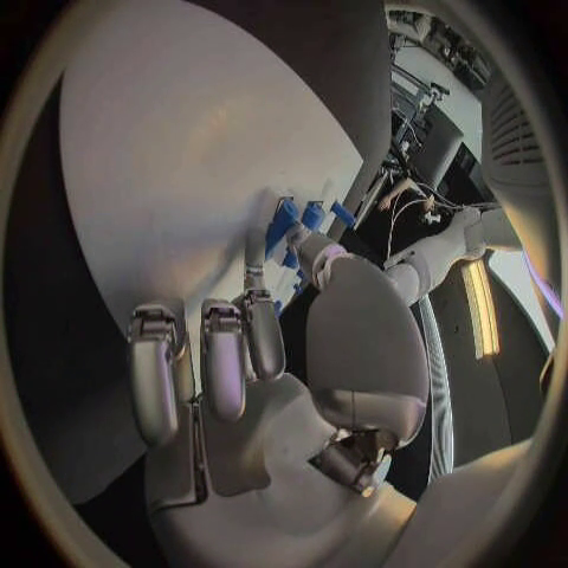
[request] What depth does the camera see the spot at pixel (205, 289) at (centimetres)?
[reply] About 11.8cm
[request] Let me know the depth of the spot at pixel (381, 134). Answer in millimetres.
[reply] About 260mm
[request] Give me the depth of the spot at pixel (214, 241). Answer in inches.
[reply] About 3.9in
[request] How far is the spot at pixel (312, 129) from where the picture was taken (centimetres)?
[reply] About 10.3cm
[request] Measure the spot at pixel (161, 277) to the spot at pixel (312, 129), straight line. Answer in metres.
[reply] About 0.138m
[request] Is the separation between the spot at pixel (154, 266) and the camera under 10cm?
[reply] Yep
